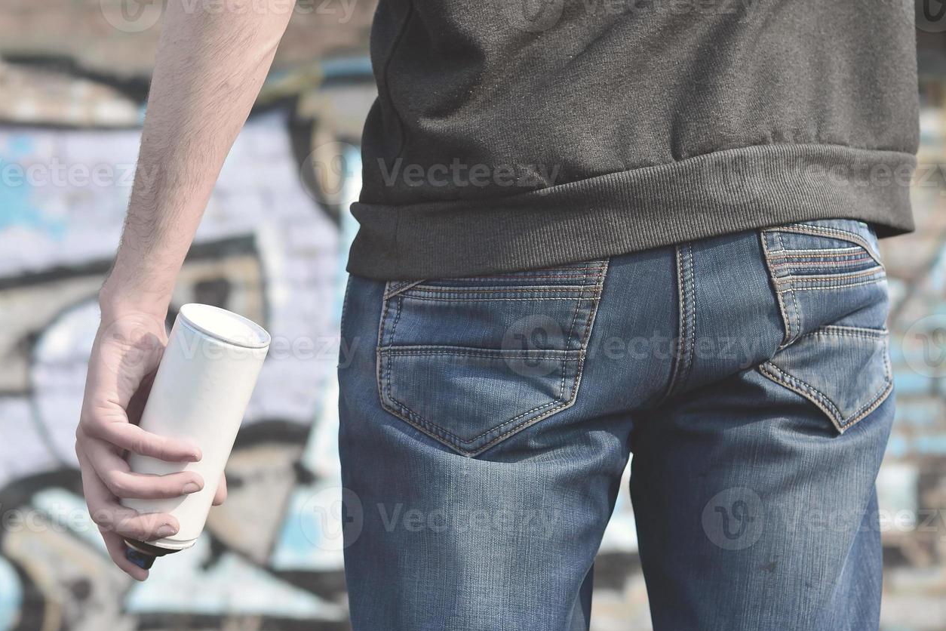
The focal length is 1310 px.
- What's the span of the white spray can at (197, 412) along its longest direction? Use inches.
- 7.6 inches
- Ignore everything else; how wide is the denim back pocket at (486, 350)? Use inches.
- 6.0 inches
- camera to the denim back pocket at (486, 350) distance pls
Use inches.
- 33.9 inches
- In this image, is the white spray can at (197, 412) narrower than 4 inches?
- yes
